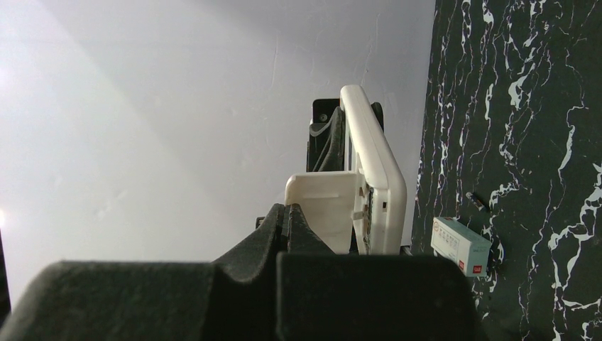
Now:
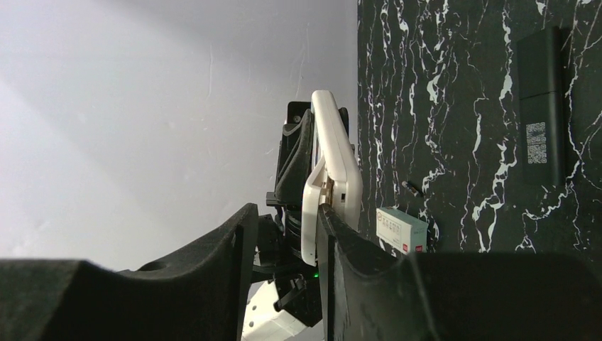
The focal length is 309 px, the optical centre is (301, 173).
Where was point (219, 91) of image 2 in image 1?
[282, 81]
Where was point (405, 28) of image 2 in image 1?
[490, 20]
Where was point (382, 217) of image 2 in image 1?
[439, 228]
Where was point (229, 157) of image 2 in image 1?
[286, 148]
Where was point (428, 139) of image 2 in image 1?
[503, 149]
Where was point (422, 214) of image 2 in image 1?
[485, 231]
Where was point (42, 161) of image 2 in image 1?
[122, 139]
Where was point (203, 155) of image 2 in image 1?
[261, 144]
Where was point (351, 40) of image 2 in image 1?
[425, 32]
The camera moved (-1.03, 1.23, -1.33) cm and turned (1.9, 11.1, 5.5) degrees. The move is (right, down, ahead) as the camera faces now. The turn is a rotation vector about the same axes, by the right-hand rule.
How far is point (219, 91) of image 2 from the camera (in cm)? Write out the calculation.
Match in image 1: (282, 81)
Lens distortion: small
Corrected for the turn = (282, 81) rotated by (-1.9, -11.1, -5.5) degrees = (212, 94)
Parallax in x = 212 - 219 = -7 px, too small to triangulate
Depth by eye ≈ 64.9 cm
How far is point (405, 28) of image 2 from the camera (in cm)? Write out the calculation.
Match in image 1: (490, 20)
Lens distortion: small
Corrected for the turn = (490, 20) rotated by (-1.9, -11.1, -5.5) degrees = (401, 32)
Parallax in x = 401 - 405 = -4 px, too small to triangulate
Depth by eye ≈ 52.1 cm
